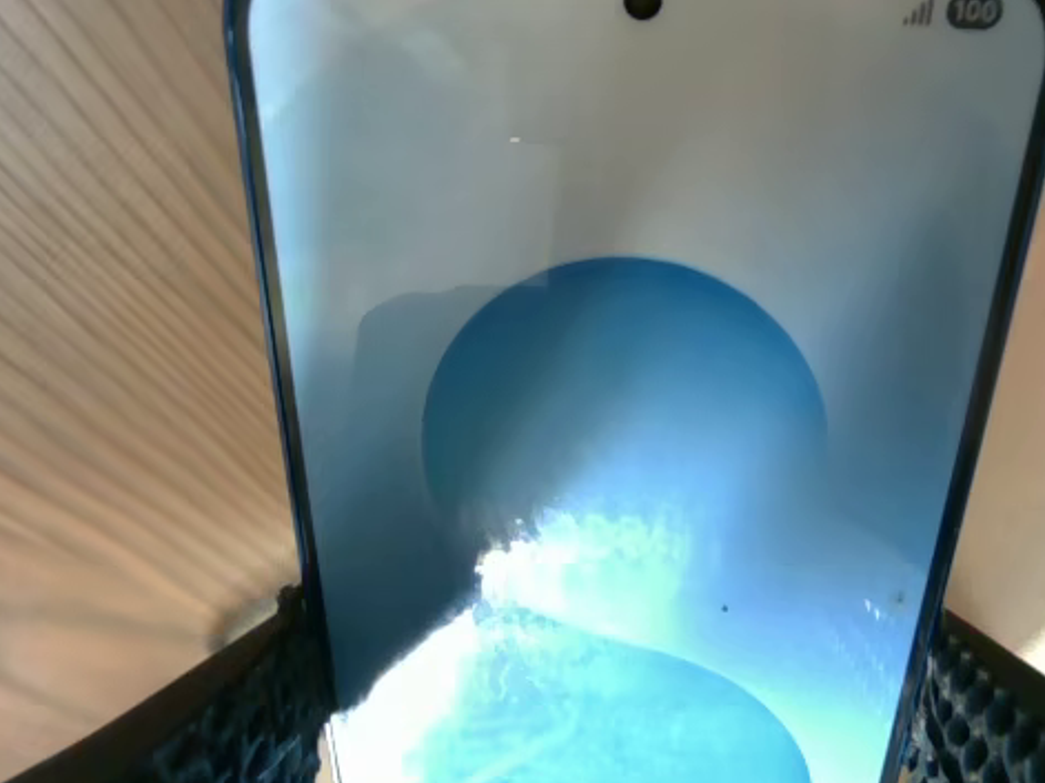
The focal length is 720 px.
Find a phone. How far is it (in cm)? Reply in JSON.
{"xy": [642, 216], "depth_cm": 7.1}
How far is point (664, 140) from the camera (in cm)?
6.9
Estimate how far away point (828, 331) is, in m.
0.07
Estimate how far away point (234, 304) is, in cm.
14.7
